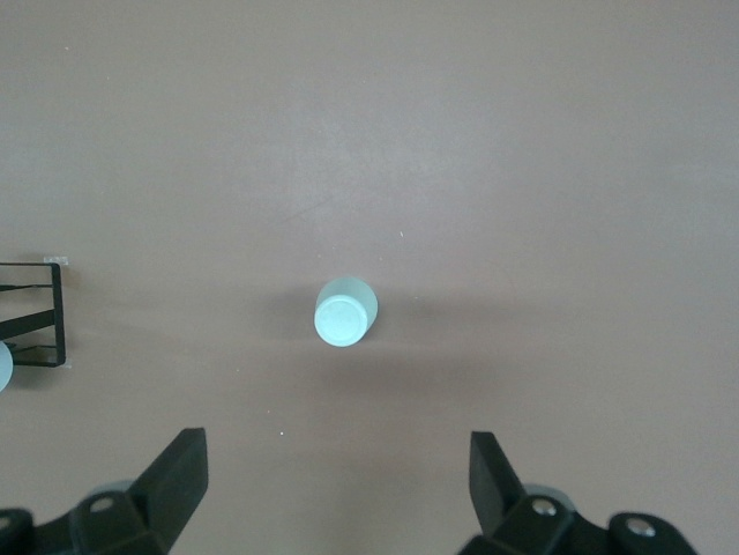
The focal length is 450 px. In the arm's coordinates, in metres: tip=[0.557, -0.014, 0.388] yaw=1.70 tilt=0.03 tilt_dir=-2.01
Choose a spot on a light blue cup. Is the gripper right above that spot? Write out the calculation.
Light blue cup: pixel (348, 301)
Where the gripper would land: (368, 303)
Error right in the picture ≈ -0.020 m
Error up in the picture ≈ 0.006 m
Picture right, in the arm's axes = (cos(yaw), sin(yaw)) = (cos(1.70), sin(1.70)) = (-0.129, 0.992)
Picture up, in the arm's axes = (-sin(yaw), cos(yaw)) = (-0.992, -0.129)
Move = error right × picture right + error up × picture up = -0.020 × (-0.129, 0.992) + 0.006 × (-0.992, -0.129) = (-0.003, -0.021) m
Goal = tip + move = (0.557, -0.014) + (-0.003, -0.021) = (0.554, -0.035) m
Length of the move = √((-0.003)² + (-0.021)²) = 0.021 m
Lined up (within 0.02 m)? 0.021 ≥ 0.02, so no
